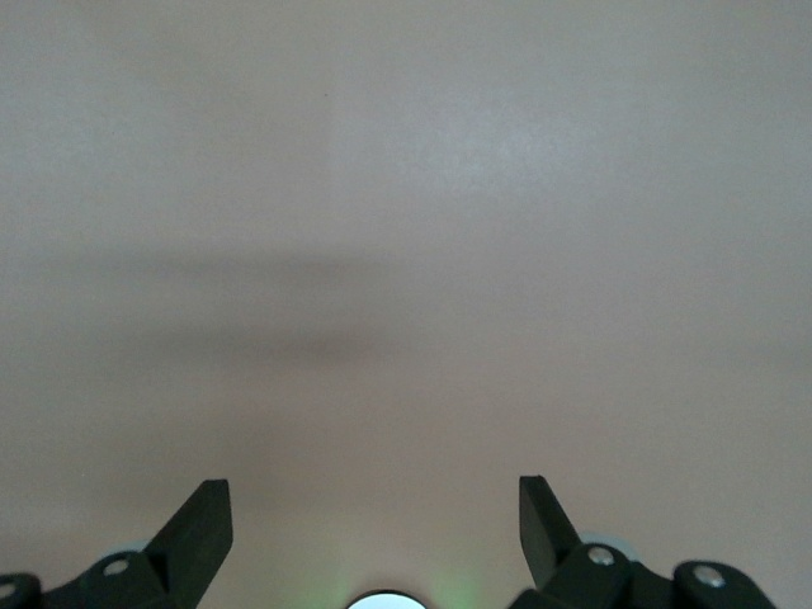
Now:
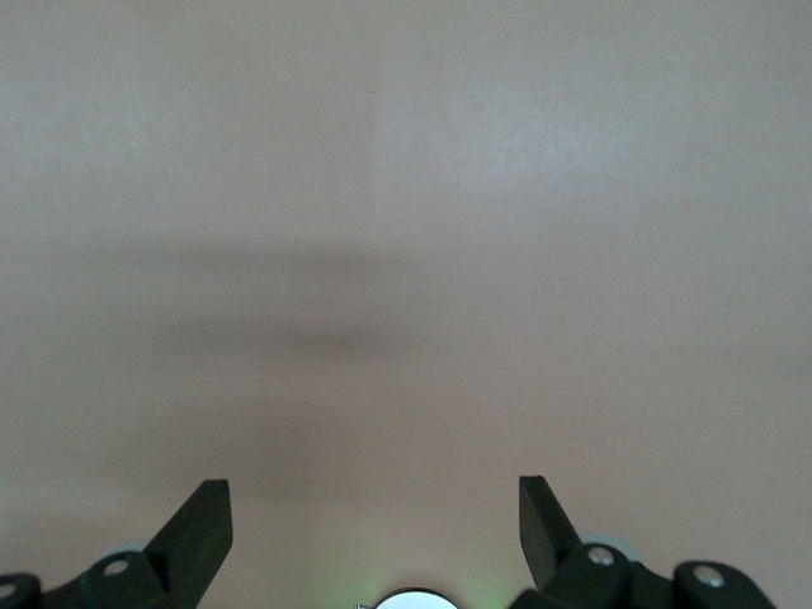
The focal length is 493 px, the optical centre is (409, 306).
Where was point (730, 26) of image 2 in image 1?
[668, 32]
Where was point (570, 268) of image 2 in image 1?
[525, 267]
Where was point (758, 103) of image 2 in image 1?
[697, 106]
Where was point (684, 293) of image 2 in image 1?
[635, 289]
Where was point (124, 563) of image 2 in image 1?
on the gripper
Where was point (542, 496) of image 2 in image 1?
on the gripper
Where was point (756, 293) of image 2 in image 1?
[702, 288]
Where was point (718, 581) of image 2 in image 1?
on the gripper
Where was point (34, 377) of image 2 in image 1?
out of view
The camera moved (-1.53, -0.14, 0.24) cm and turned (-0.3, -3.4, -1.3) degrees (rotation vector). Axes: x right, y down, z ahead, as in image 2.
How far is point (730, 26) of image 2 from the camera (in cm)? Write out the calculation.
Same point in image 1: (668, 32)
Lens distortion: small
Corrected for the turn = (668, 32) rotated by (0.3, 3.4, 1.3) degrees = (714, 26)
Disparity in x = 714 - 730 = -16 px
Pixels from centre = 714 - 409 = 305 px
Depth = (focal length * move right - pixels from centre * move ahead) / disparity = (493 * (-1.53) - 305 * 0.24) / (-16) = (-754.29 - 73.2) / (-16) = -827.49 / (-16) = 51.7 cm
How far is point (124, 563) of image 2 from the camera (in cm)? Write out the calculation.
Same point in image 1: it moves with the camera, so can't triangulate
Estimated depth: about 10.5 cm
